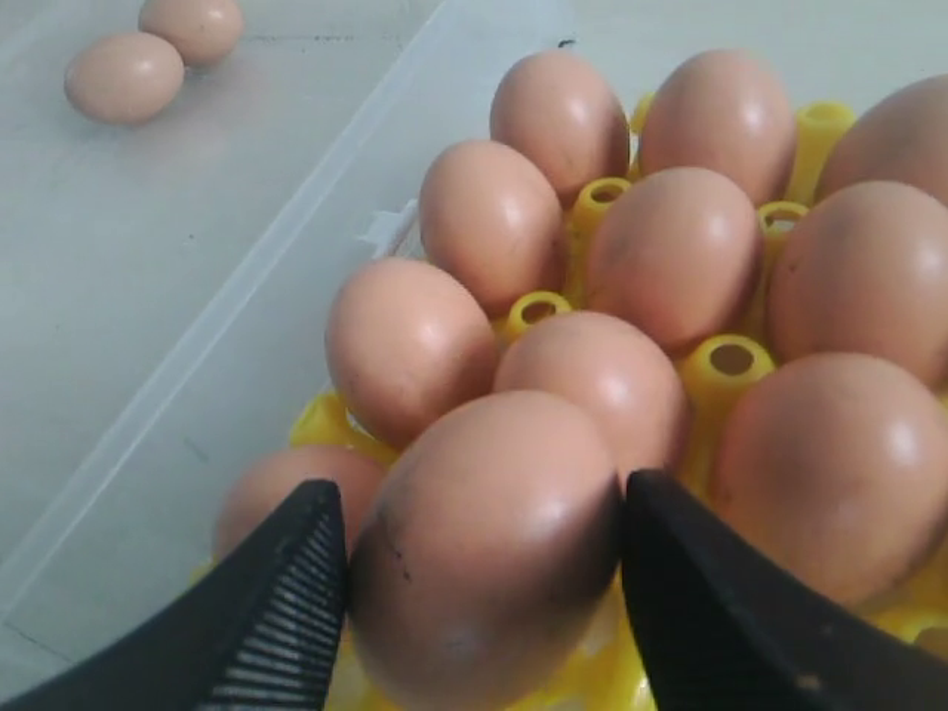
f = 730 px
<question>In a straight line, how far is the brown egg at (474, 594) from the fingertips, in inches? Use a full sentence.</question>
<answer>The distance from the fingertips to the brown egg at (474, 594) is 0.7 in.</answer>
